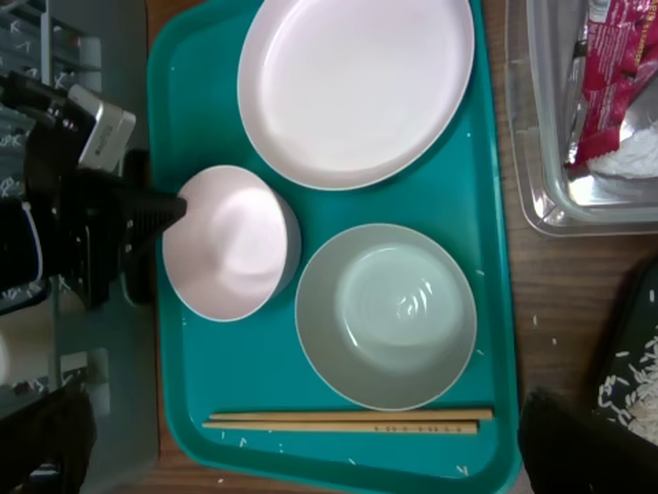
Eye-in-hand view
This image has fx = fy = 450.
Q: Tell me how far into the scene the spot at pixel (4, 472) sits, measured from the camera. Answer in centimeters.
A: 6.6 cm.
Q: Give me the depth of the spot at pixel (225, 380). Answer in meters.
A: 0.397 m.
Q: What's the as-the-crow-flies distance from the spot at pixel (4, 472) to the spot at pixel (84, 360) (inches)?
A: 13.8 in.
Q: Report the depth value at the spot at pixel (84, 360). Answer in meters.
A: 0.371 m.
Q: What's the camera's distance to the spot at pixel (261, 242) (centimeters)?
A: 37.2 cm.
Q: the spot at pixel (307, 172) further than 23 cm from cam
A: Yes.
